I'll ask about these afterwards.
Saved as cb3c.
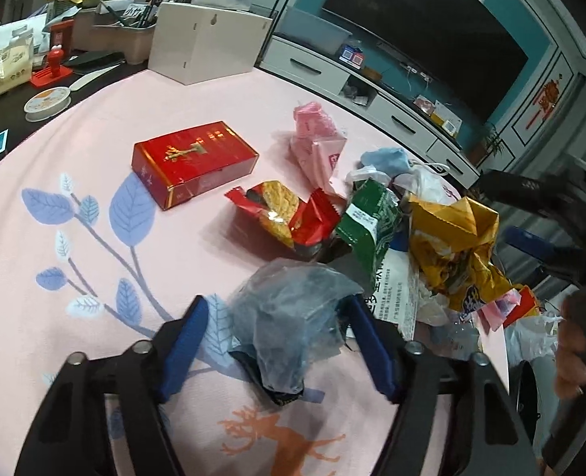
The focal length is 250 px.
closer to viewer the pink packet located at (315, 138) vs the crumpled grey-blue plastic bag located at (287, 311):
The crumpled grey-blue plastic bag.
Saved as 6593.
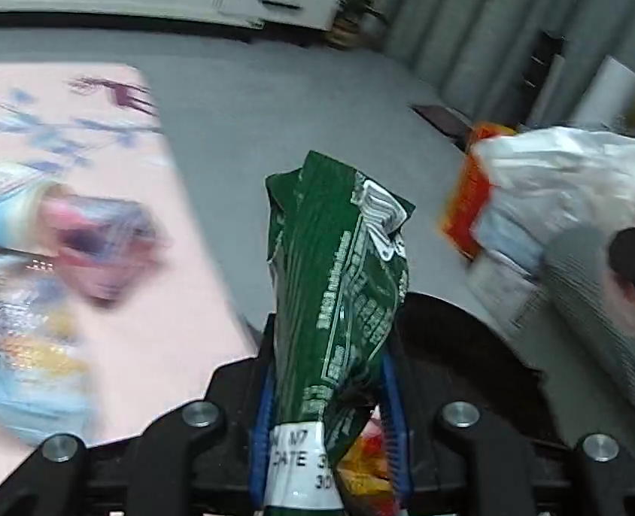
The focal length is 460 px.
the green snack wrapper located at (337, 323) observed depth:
9.8 cm.
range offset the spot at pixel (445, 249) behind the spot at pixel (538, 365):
48.9 cm.
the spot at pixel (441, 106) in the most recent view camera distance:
214.8 cm.
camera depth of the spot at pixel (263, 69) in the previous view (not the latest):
145.9 cm.
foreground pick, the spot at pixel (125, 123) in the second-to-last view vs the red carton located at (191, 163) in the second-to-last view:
The red carton located at (191, 163) in the second-to-last view.
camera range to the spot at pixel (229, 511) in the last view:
6.9 cm.
